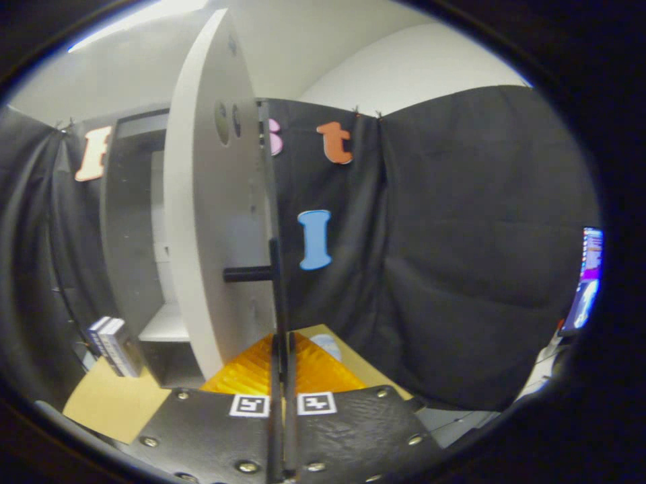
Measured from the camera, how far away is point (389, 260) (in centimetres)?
125.7

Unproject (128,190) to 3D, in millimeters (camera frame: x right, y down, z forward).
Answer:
(-496, -167, 396)

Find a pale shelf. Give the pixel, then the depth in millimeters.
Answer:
[166,325], 422 millimeters

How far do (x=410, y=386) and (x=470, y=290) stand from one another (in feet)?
2.615

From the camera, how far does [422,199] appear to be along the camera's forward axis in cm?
104.1

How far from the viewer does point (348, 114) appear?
3.591 ft

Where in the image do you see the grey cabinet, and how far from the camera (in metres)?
(135, 222), 0.442 metres

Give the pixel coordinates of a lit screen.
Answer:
(586,282)

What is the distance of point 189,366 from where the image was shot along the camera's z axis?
1.589 ft

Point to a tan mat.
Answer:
(116, 403)

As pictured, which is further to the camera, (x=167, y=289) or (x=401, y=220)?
(x=401, y=220)

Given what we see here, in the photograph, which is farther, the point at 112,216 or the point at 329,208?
the point at 329,208

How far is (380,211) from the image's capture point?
1.229m

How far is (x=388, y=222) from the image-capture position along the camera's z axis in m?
1.253

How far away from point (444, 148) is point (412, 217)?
45.8 cm

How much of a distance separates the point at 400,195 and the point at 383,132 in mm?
473

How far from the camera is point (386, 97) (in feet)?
3.817

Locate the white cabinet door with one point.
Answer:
[209,215]

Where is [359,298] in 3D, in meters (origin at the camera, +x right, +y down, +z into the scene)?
(0.222, 0.375, 1.241)

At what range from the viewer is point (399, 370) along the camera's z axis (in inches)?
43.95

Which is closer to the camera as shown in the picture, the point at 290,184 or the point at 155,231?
the point at 155,231

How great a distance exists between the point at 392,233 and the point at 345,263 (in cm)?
34.5
